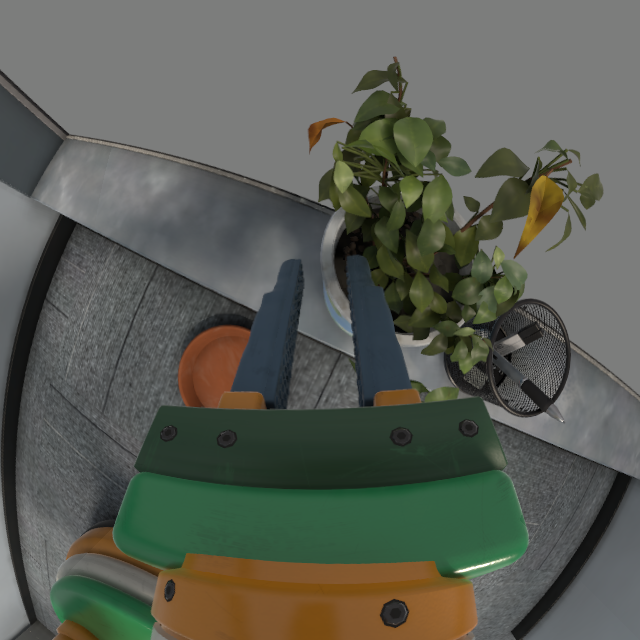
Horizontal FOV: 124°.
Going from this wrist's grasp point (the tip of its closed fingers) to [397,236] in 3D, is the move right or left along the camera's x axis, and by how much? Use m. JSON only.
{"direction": "right", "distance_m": 0.033}

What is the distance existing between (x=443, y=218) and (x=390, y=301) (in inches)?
2.60

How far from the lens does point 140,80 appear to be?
6.22 inches

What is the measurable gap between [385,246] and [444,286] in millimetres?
35

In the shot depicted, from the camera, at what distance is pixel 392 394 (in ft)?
0.250

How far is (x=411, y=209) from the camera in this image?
13.0cm

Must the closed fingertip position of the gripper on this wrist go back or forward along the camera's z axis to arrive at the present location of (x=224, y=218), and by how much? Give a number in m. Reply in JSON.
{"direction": "forward", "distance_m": 0.123}

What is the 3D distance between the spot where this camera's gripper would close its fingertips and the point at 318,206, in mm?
150

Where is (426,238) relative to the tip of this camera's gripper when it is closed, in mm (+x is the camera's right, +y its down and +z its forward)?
(41, -6, -52)

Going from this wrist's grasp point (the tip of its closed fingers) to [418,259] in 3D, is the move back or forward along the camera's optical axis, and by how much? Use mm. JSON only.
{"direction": "back", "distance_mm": 40}

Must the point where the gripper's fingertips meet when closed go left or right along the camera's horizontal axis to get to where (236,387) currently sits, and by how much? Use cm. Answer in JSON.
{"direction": "left", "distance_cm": 2.8}

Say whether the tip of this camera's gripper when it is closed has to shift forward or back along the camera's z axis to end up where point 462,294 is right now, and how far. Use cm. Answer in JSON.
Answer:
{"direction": "back", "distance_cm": 3.5}

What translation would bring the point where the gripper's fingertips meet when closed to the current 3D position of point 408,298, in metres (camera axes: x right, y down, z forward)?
(0.047, 0.016, -0.004)

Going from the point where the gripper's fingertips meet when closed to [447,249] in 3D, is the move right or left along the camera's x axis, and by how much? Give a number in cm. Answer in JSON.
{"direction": "right", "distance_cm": 5.6}

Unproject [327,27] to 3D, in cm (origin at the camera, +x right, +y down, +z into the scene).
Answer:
(0.3, -13.6, 8.9)

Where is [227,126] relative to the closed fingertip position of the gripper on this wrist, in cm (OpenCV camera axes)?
(-8.1, -13.6, 3.9)

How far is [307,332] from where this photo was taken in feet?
0.912

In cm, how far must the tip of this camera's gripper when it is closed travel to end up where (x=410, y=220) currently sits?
7.7

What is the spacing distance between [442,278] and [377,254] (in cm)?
3.4

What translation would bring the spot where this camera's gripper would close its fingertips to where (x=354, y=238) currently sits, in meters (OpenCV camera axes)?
(0.020, -0.026, 0.024)
